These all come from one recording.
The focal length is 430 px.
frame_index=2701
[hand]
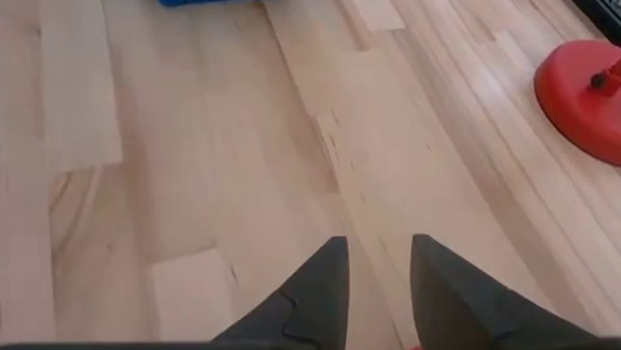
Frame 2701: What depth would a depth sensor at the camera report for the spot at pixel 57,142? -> About 30.2 centimetres
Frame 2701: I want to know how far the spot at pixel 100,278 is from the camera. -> About 25.7 centimetres
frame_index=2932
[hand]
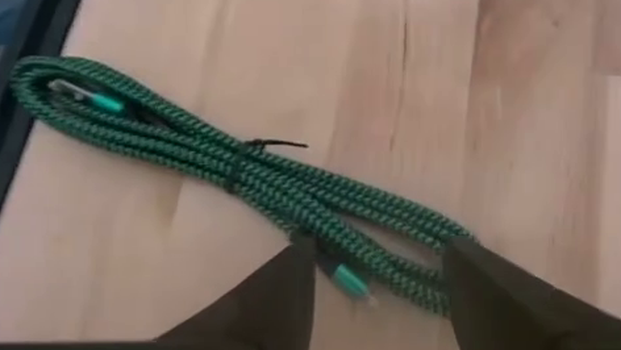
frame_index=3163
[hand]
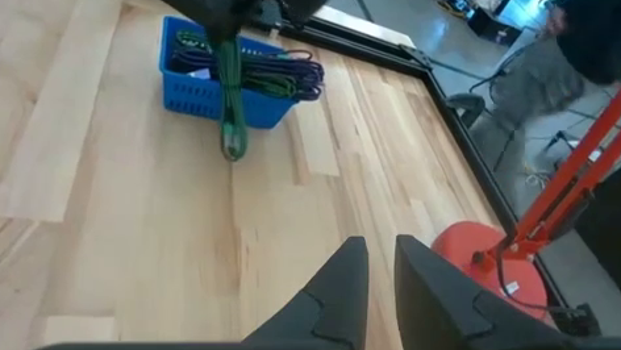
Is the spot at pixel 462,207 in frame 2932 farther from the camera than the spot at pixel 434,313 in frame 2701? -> Yes
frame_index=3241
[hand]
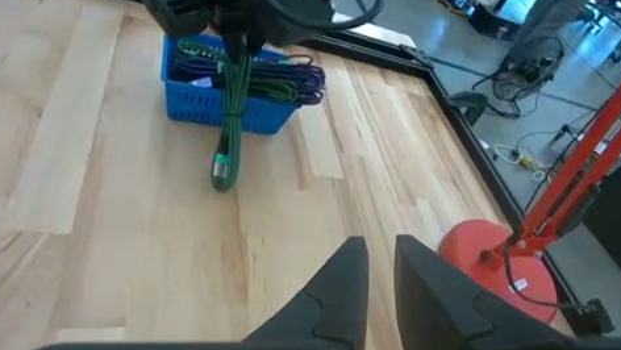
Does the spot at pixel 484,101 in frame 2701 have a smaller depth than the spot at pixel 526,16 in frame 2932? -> No
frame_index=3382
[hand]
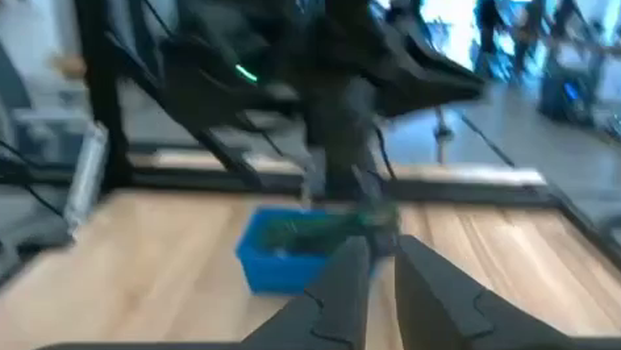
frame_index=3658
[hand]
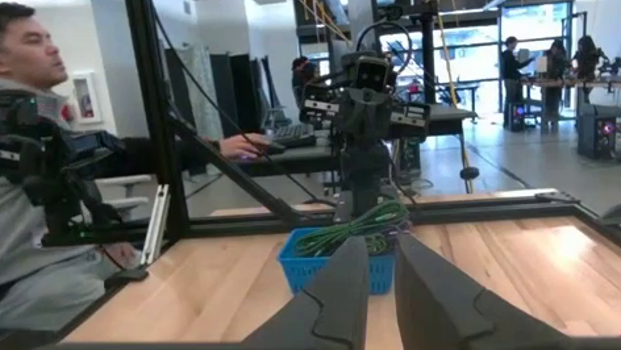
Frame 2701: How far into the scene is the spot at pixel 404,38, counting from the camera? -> About 41.6 centimetres
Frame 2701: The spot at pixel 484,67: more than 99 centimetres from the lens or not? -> No
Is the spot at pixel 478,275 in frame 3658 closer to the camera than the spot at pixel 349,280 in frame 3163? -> No
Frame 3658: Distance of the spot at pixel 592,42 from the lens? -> About 457.8 centimetres
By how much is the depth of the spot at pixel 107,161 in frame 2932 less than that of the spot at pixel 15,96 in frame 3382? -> 183.5 centimetres
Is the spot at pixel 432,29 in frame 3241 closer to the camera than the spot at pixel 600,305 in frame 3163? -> No
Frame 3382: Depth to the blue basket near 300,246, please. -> About 46.0 centimetres
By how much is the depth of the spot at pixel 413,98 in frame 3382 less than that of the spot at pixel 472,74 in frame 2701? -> 8.2 centimetres
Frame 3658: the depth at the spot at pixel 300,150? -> About 132.9 centimetres
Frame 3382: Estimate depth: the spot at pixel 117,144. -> About 68.5 centimetres
